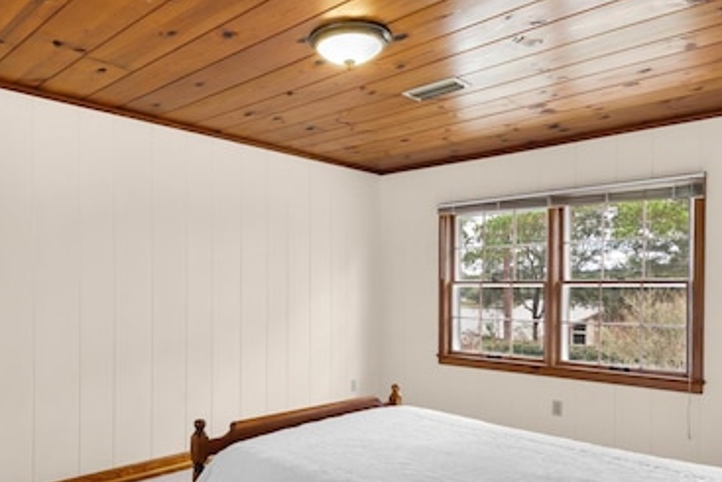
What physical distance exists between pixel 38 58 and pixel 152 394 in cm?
227

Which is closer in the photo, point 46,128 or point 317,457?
point 317,457

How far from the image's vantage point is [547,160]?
16.7ft

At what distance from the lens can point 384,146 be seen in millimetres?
5172

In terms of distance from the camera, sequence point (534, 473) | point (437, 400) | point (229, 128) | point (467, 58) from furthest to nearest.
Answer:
point (437, 400), point (229, 128), point (467, 58), point (534, 473)

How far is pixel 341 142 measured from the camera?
16.5 feet

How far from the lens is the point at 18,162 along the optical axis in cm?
347

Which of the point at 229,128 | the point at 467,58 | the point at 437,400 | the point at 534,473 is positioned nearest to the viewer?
the point at 534,473

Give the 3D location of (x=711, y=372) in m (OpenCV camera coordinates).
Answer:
(2.30, 0.90, 4.27)

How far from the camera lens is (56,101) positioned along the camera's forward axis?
144 inches

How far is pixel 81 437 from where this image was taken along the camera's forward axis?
3604mm

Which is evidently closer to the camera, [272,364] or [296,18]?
[296,18]

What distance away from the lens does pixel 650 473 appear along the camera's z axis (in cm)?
242

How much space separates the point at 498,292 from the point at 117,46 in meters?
3.67

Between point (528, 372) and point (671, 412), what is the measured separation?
103cm

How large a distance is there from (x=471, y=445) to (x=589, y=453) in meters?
0.49

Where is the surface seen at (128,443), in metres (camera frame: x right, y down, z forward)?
(-1.59, 1.39, 3.86)

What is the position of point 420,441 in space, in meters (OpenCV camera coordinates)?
(0.26, 0.92, 2.73)

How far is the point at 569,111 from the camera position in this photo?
4.27m

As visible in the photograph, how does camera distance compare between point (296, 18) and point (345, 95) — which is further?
point (345, 95)

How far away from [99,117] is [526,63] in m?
2.64

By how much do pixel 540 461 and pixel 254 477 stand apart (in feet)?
3.86

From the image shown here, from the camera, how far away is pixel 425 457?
8.13ft
